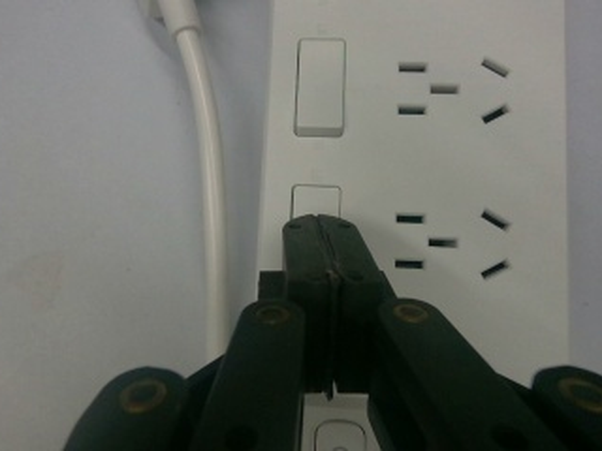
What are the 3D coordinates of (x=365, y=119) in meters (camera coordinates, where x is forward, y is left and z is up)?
(0.120, -0.019, 0.031)

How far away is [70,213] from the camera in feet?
0.48

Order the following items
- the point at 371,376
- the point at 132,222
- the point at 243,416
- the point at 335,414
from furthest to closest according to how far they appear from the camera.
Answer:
the point at 132,222 → the point at 335,414 → the point at 371,376 → the point at 243,416

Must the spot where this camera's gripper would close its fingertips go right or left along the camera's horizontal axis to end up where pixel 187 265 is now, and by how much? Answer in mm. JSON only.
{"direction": "left", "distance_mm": 43}

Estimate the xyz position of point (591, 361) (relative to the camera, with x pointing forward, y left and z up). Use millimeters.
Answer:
(135, -93, -44)

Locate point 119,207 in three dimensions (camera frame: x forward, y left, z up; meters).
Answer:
(0.145, 0.066, 0.007)

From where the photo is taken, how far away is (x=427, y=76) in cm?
12.0

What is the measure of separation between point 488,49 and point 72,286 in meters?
0.16

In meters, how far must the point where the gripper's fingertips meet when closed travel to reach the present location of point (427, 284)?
0.03

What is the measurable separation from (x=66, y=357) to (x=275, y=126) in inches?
4.29

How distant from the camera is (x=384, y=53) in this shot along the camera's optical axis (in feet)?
0.40

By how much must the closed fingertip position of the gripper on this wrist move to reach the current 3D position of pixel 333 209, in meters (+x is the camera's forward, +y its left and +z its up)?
(0.005, -0.006, 0.011)

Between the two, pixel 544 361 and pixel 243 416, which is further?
pixel 544 361

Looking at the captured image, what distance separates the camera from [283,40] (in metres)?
0.12

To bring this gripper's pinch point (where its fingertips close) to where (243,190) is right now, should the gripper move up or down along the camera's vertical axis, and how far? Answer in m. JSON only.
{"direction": "up", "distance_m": 0.019}

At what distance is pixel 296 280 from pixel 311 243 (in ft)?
0.04

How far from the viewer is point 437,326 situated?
6.9cm

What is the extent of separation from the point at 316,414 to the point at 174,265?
2.73 inches

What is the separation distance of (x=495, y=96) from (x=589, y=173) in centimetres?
5.0

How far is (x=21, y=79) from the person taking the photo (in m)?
0.15

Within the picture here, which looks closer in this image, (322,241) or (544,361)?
(322,241)

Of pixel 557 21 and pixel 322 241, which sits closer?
pixel 322 241

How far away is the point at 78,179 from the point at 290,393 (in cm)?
12.8

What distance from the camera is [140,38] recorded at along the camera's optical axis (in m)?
0.15

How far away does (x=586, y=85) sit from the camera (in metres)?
0.14

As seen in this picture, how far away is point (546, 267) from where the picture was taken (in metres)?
0.11

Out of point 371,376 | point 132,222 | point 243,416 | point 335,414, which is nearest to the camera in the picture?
point 243,416
